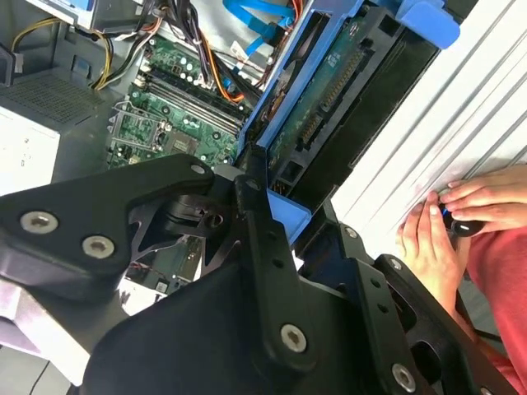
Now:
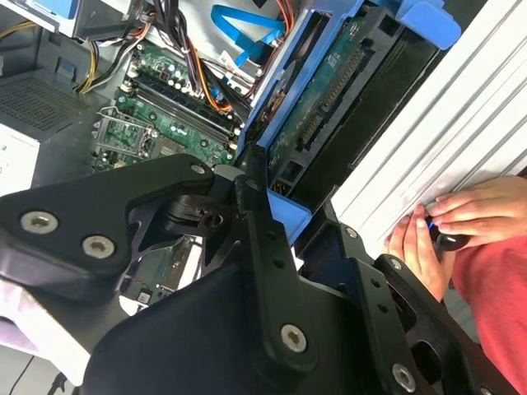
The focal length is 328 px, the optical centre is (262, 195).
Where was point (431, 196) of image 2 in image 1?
[444, 182]
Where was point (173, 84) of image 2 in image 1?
[185, 77]
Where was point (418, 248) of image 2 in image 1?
[432, 236]
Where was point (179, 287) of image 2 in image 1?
[192, 279]
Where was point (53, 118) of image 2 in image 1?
[71, 112]
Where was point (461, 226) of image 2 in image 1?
[475, 212]
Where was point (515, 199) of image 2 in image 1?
out of view
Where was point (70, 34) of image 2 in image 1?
[88, 27]
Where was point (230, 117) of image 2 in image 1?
[241, 108]
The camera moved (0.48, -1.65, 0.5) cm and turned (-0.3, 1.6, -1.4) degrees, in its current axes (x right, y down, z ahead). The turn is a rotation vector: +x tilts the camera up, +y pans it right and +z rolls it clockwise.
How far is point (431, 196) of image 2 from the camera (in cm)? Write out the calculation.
Match in image 1: (444, 182)
Lens distortion: small
Corrected for the turn = (444, 182) rotated by (0.3, -1.6, 1.4) degrees = (433, 185)
Parallax in y = 185 - 196 = -11 px
Pixels from centre = 185 - 195 = -10 px
Depth = (focal length × move down - pixels from centre × move ahead) / parallax = (328 × (-1.65) - (-10) × 0.5) / (-11) = (-541.2 - (-5)) / (-11) = -536.2 / (-11) = 48.7 cm
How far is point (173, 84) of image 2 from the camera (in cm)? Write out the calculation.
Match in image 1: (185, 77)
Lens distortion: small
Corrected for the turn = (185, 77) rotated by (0.3, -1.6, 1.4) degrees = (178, 72)
Parallax in y = 72 - 84 = -12 px
Pixels from centre = 72 - 195 = -123 px
Depth = (focal length × move down - pixels from centre × move ahead) / parallax = (328 × (-1.65) - (-123) × 0.5) / (-12) = (-541.2 - (-61.5)) / (-12) = -479.7 / (-12) = 40.0 cm
